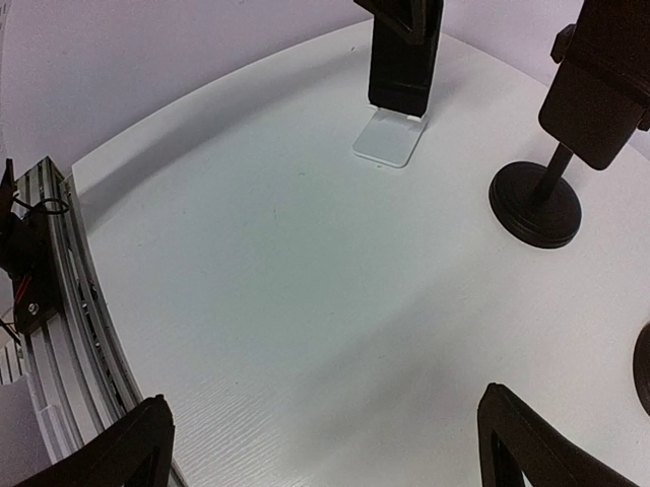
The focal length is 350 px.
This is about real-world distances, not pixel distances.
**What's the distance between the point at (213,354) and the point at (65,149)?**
Estimated: 43.3 centimetres.

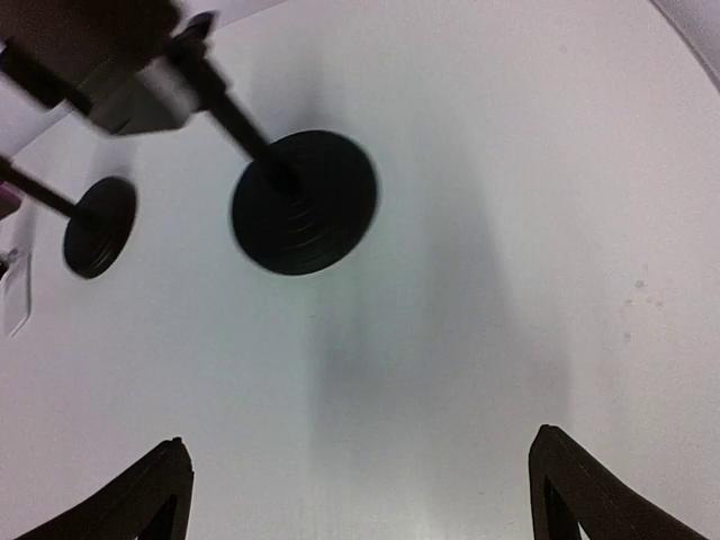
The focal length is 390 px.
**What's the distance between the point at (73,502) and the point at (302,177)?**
Estimated: 36.3 centimetres.

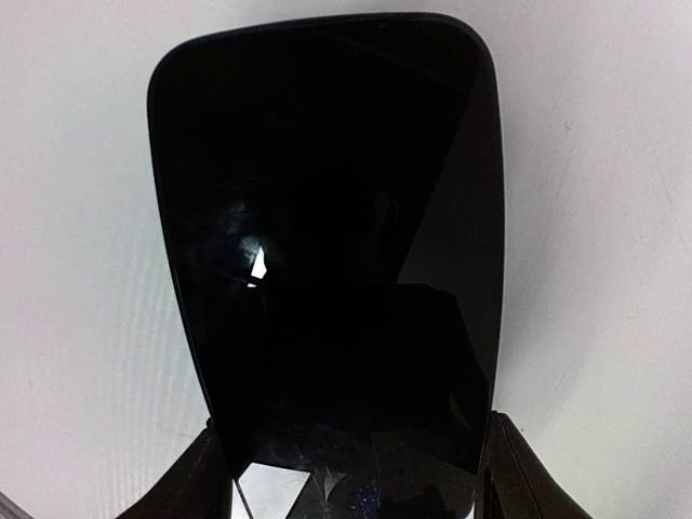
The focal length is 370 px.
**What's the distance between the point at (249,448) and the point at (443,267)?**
Estimated: 6.7 centimetres.

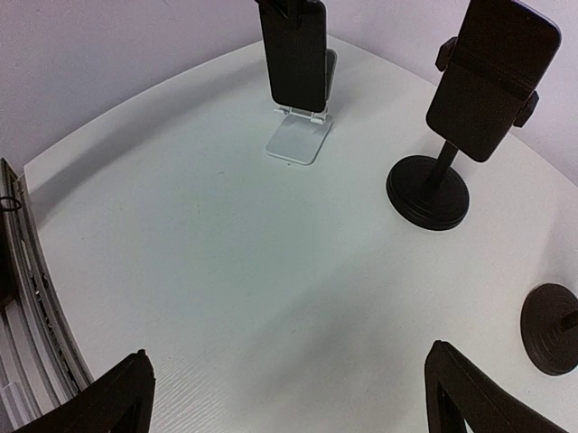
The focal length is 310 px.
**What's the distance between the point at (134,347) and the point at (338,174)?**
Estimated: 30.8 centimetres.

